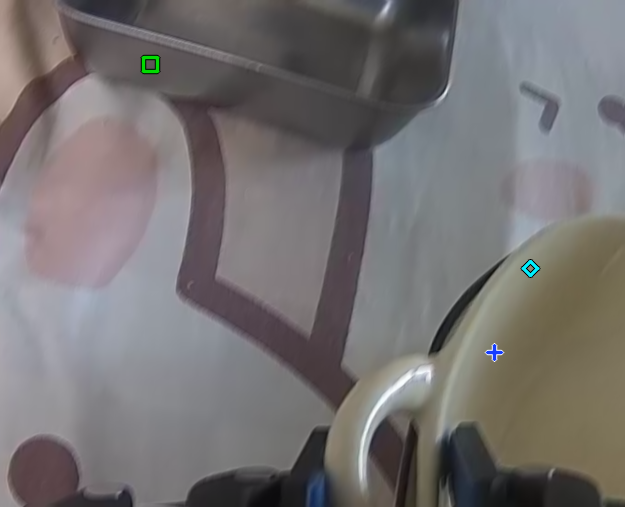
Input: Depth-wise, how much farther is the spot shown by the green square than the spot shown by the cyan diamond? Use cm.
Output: 4.1 centimetres
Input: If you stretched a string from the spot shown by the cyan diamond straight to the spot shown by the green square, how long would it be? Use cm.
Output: 13.6 centimetres
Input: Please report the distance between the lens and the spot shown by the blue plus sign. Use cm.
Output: 17.3 centimetres
